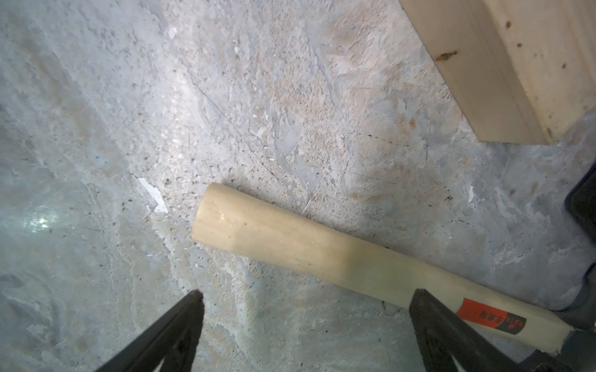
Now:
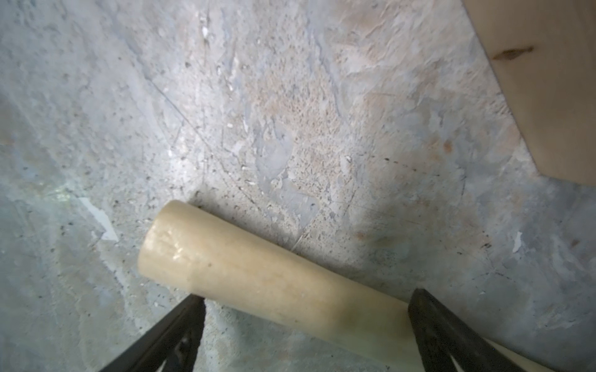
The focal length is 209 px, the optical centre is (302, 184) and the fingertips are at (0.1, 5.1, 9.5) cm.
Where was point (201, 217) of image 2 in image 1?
[235, 191]
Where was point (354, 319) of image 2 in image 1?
[355, 256]
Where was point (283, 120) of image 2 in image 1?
[293, 110]
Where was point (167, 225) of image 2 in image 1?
[213, 197]
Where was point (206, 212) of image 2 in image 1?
[237, 185]
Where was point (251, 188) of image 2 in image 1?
[271, 163]
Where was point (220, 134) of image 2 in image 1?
[247, 123]
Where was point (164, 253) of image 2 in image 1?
[212, 217]
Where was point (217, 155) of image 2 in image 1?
[245, 138]
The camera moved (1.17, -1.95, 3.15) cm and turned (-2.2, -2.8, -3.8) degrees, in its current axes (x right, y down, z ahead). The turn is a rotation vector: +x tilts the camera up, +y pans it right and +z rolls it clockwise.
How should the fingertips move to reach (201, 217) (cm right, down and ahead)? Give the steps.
Match in image 1: (235, 191)
Lens distortion: small
Without the rotation = (235, 191) rotated by (2.2, 2.8, 3.8) degrees = (246, 179)
Disparity in x = 246 - 201 = 45 px
Pixels from centre = 246 - 302 = -56 px
Depth = (focal length · move right - pixels from centre · move ahead) / disparity = (209 · 1.17 - (-56) · 3.15) / 45 = (244.53 - (-176.4)) / 45 = 420.93 / 45 = 9.4 cm
Right of the camera = (x - centre x) · depth / focal length = (201 - 302) · 9.4 / 209 = -4.5 cm
Down from the camera = (y - centre y) · depth / focal length = (217 - 184) · 9.4 / 209 = 1.5 cm
From the fingertips = (right, down, depth) - fingertips = (-4.5, 1.5, 9.4) - (0.1, 5.1, 9.5) = (-4.6, -3.6, -0.1) cm
Would closing now pinch that exact spot? no
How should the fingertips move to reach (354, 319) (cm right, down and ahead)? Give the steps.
Match in image 1: (355, 256)
Lens distortion: small
Without the rotation = (355, 256) rotated by (2.2, 2.8, 3.8) degrees = (361, 252)
Disparity in y = 252 - 319 = -67 px
Pixels from centre = 252 - 184 = 68 px
Depth = (focal length · move down - pixels from centre · move ahead) / disparity = (209 · (-1.95) - 68 · 3.15) / (-67) = (-407.55 - 214.2) / (-67) = -621.75 / (-67) = 9.3 cm
Right of the camera ≈ 2.3 cm
Down from the camera ≈ 5.6 cm
From the fingertips = (right, down, depth) - fingertips = (2.3, 5.6, 9.3) - (0.1, 5.1, 9.5) = (2.2, 0.5, -0.2) cm
Would closing now pinch that exact spot? maybe
